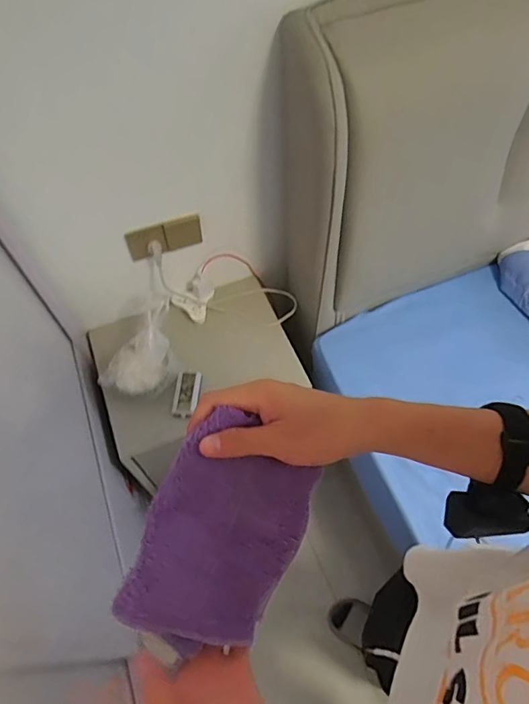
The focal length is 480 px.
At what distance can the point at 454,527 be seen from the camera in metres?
0.388

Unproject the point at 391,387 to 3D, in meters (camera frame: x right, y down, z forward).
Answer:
(0.317, 0.090, 1.201)

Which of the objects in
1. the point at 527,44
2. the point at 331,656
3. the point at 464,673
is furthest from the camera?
the point at 331,656

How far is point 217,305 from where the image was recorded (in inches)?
49.53

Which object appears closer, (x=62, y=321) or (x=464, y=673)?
(x=464, y=673)

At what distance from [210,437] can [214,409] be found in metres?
0.022

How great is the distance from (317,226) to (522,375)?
2.042 ft

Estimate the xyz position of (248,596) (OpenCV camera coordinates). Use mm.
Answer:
(-13, 189, 370)

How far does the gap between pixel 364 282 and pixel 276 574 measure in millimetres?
1005

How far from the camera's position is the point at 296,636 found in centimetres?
125.3

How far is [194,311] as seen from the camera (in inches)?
49.68

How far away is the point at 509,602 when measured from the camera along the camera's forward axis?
0.967 feet

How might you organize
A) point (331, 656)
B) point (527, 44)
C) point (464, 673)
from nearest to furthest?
point (464, 673), point (527, 44), point (331, 656)

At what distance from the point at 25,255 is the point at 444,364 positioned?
3.263ft

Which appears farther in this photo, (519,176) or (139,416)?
(519,176)

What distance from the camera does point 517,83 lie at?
43.11 inches

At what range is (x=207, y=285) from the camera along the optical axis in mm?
1259

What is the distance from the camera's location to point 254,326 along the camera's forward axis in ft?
4.112

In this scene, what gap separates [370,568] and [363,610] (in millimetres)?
108

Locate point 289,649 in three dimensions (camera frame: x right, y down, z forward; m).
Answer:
(0.065, 0.769, 1.239)

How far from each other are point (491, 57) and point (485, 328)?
60.7 centimetres

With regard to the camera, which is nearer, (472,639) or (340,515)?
(472,639)

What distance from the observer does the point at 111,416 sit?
44.23 inches
